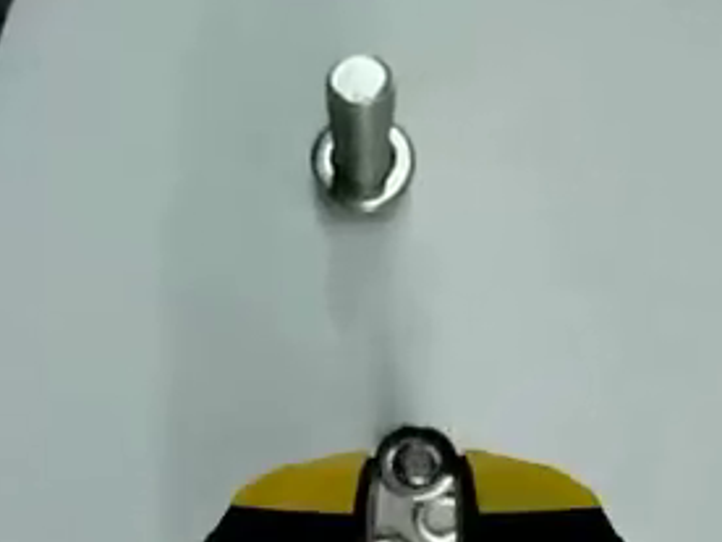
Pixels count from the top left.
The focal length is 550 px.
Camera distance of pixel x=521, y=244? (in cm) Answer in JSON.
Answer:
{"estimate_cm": 20.0}
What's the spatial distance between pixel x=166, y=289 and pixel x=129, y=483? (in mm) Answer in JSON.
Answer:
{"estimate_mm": 73}
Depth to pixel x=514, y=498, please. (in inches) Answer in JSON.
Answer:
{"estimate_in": 3.6}
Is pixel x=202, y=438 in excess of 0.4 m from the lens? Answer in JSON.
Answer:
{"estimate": false}
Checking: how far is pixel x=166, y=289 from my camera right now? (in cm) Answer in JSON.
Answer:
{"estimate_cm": 19.7}
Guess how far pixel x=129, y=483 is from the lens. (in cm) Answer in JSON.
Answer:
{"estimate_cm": 17.8}
